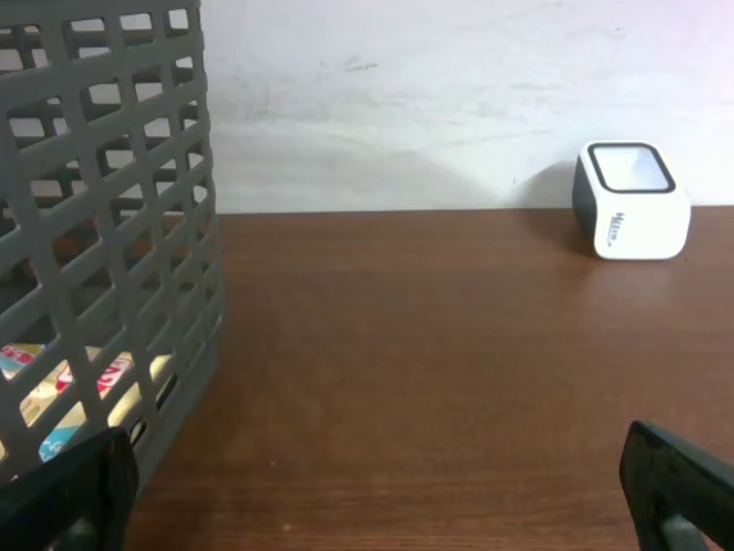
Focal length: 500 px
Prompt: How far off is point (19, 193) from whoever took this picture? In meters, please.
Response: 0.161 meters.

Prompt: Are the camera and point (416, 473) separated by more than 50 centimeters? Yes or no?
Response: No.

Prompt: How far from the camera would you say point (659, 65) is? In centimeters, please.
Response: 53.0 centimeters.

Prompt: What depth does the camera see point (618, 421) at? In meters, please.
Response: 0.313 meters.

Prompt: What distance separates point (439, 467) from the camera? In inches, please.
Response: 11.4 inches.

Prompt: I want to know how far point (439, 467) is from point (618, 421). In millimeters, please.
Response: 123 millimeters.

